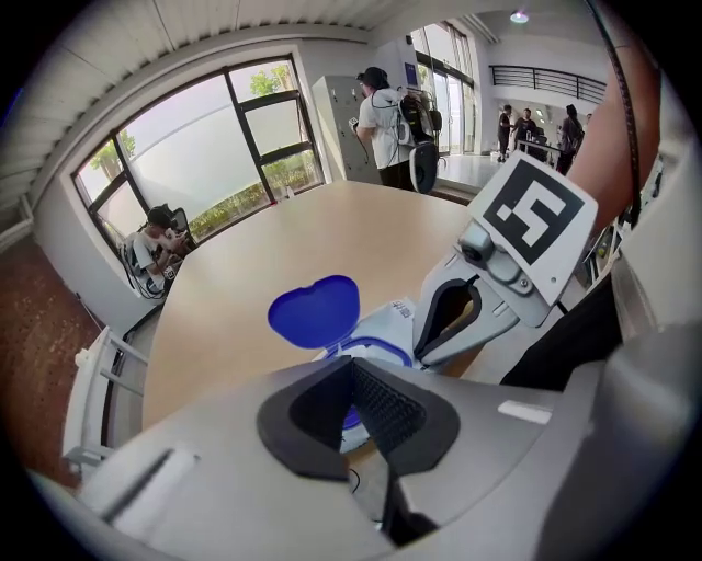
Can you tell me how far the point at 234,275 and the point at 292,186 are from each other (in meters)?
2.781

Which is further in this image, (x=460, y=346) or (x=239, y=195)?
(x=239, y=195)

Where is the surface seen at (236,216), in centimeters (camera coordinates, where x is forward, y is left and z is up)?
(230.5, 186.6, 101.6)

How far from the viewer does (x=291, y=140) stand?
212.2 cm

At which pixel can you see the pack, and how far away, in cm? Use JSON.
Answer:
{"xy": [384, 328], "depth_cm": 19.4}

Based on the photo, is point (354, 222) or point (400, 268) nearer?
point (400, 268)

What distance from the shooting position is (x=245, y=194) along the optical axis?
220.4 centimetres

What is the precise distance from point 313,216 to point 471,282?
21.31 inches

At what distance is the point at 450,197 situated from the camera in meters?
1.986

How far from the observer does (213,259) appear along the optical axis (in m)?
0.518

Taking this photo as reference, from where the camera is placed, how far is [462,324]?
13.0 centimetres

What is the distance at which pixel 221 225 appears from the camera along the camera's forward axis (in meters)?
2.222

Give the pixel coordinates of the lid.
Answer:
(316, 310)

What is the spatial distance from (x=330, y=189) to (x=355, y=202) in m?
0.302

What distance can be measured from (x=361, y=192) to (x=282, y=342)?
2.161 ft

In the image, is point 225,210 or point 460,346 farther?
point 225,210

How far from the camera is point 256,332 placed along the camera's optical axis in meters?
0.260

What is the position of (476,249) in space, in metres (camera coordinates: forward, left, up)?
(0.104, -0.093, 0.021)

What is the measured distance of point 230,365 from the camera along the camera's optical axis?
0.726ft
